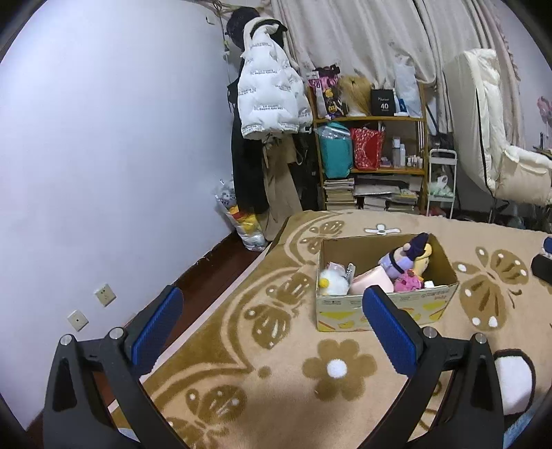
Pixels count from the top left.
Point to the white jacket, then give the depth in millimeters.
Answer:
(269, 93), 873 millimeters
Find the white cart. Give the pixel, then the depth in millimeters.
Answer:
(441, 183), 977 millimeters
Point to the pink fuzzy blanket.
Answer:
There isn't a pink fuzzy blanket in this view.
